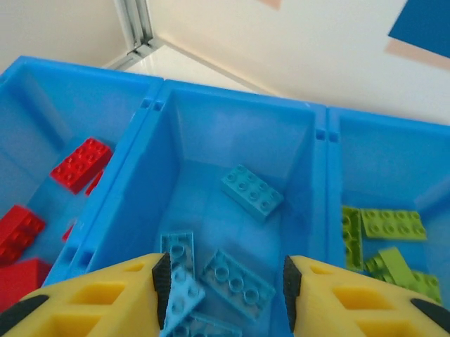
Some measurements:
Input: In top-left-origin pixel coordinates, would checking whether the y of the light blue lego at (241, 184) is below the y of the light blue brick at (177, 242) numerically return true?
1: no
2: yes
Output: 2
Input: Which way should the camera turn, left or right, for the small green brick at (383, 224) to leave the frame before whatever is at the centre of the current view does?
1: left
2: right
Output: 1
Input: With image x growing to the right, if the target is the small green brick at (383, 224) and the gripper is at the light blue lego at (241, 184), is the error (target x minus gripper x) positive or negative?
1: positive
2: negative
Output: 1
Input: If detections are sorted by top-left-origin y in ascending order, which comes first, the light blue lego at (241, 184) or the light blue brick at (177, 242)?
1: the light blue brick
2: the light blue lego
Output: 2
